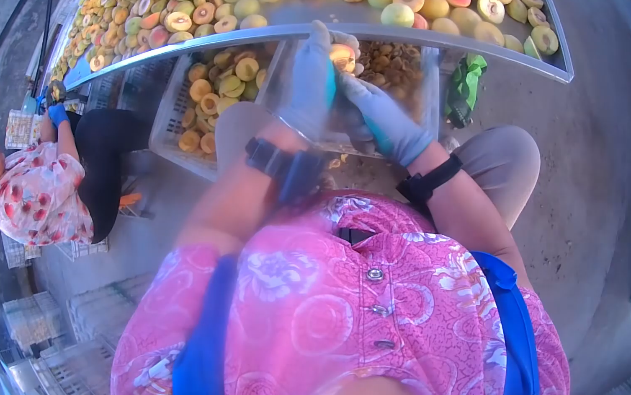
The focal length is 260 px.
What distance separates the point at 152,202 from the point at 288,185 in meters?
1.055

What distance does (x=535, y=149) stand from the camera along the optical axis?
284 millimetres

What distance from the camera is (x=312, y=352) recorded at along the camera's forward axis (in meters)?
0.142

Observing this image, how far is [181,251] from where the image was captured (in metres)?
0.230

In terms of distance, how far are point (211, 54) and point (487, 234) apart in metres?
0.874

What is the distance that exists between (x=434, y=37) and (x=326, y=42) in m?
0.197

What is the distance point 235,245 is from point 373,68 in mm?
614

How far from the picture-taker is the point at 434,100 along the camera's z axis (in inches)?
19.16

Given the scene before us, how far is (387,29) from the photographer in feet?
1.117

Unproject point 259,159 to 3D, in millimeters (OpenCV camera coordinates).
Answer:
(-67, -45, 299)

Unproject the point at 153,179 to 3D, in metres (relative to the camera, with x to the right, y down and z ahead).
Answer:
(-0.749, -0.081, 1.021)

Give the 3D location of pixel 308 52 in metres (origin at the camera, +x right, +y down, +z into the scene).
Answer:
(-0.009, -0.179, 0.283)

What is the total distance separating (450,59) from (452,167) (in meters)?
0.291

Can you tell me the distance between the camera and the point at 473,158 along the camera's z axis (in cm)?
32.5

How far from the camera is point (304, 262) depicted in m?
0.205

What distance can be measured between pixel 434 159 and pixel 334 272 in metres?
0.196

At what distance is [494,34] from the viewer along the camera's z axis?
308 millimetres

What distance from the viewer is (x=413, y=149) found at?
0.304 meters
